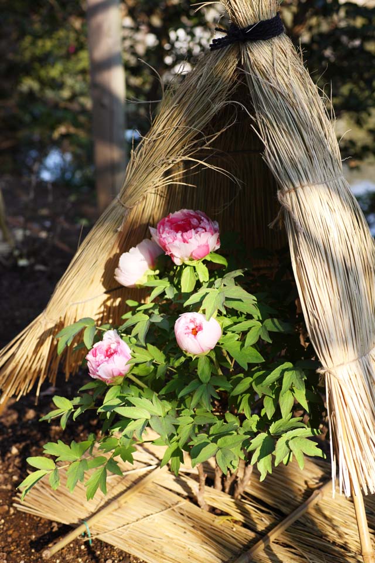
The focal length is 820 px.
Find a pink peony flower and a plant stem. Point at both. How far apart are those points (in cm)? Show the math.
Pink peony flower: pixel (187, 235), depth ≈ 142.7 cm
Plant stem: pixel (201, 488), depth ≈ 159.8 cm
Gap in the image plane ≈ 48.4 cm
Depth gap = 159.8 - 142.7 = 17.1 cm
Distance = √(gap in the image plane² + depth gap²) = √(48.4² + 17.1²) = 51.3 cm
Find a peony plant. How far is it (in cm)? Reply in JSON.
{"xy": [191, 366], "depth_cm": 142.4}
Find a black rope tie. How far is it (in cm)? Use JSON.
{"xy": [249, 33], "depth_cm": 141.3}
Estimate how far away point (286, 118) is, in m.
1.37
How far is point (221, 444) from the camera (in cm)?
134.4
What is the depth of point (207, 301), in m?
1.36
